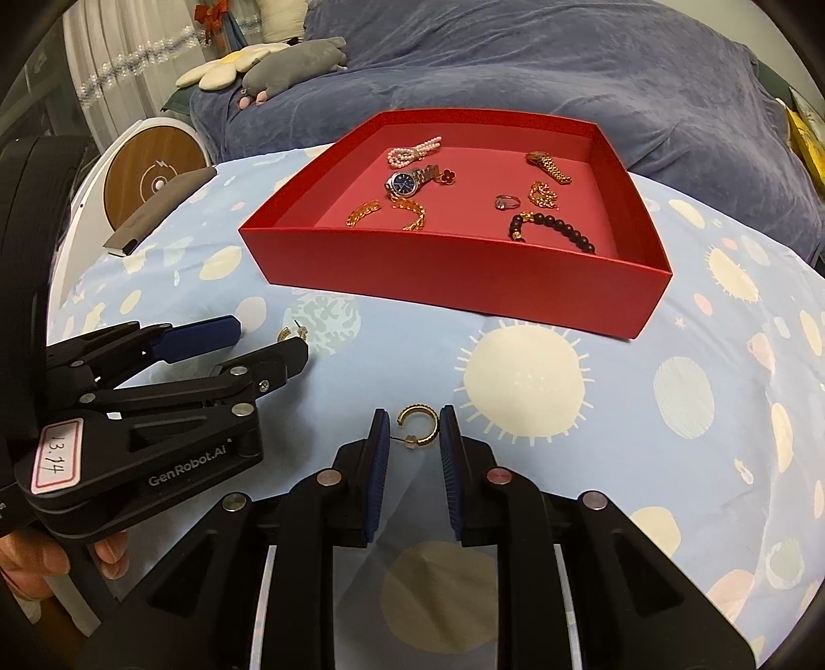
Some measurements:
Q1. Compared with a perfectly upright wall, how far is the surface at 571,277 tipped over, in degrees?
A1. 1

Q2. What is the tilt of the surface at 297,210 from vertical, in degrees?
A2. 3

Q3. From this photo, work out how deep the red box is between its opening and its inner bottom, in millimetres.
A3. 49

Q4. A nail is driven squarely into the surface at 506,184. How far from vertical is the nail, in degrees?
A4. 1

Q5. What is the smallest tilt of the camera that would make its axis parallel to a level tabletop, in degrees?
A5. 54

